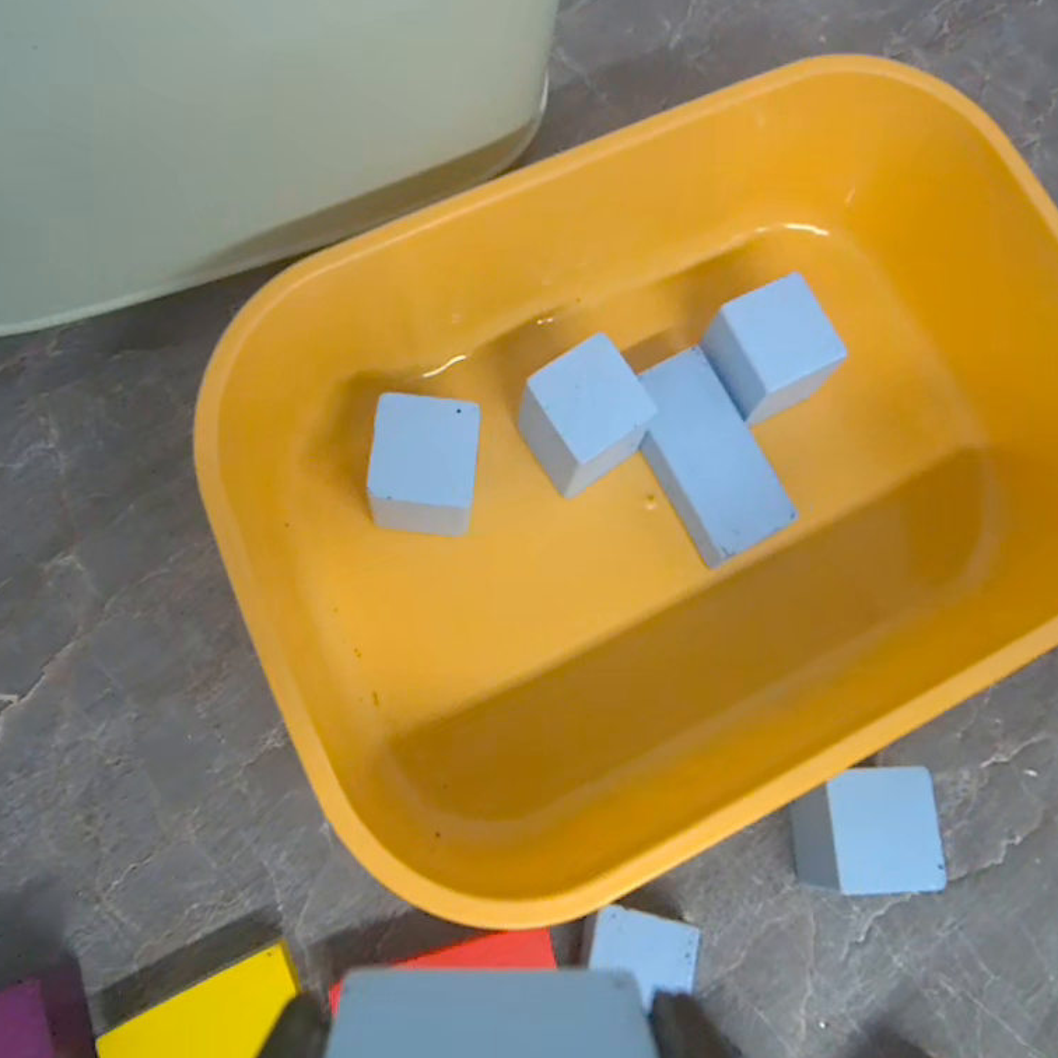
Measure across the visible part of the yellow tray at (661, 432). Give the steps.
Real span ≈ 16.4 cm
Edge pixels: (529, 168), (833, 775)
Apparent span = √((833 − 529)² + (775 − 168)²) = 679 px
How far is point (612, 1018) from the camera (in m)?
0.085
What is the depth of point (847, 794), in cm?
25.3
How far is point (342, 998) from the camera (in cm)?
9.0
